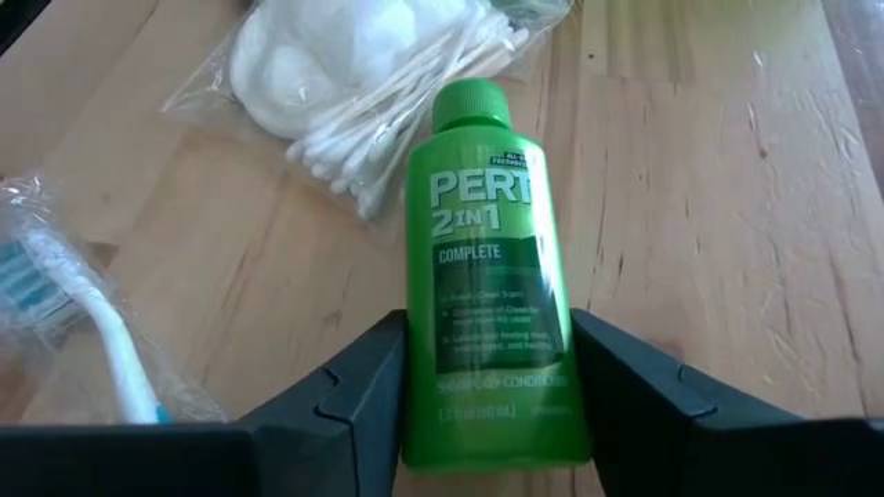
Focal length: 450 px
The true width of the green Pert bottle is 1.3in.
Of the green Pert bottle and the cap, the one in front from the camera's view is the green Pert bottle.
